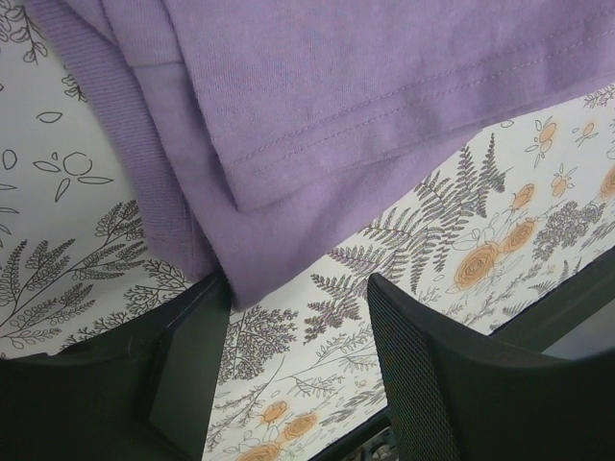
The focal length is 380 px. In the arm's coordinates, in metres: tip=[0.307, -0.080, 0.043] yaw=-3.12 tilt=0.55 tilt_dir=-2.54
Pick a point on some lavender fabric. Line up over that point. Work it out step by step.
Lavender fabric: pixel (300, 114)
Going straight down, the gripper lands at: (292, 274)
Error right in the picture ~ 0.006 m
Error up in the picture ~ 0.062 m
Picture right, in the arm's axes = (cos(yaw), sin(yaw)) = (cos(-3.12), sin(-3.12)) = (-1.000, -0.022)
Picture up, in the arm's axes = (-sin(yaw), cos(yaw)) = (0.022, -1.000)
Move = error right * picture right + error up * picture up = 0.006 * (-1.000, -0.022) + 0.062 * (0.022, -1.000) = (-0.005, -0.062) m
Target = tip + move = (0.307, -0.080) + (-0.005, -0.062) = (0.302, -0.142) m
Distance to move = sqrt((-0.005)**2 + (-0.062)**2) = 0.062 m
Lined up already (within 0.02 m)? 0.062 >= 0.02, so no
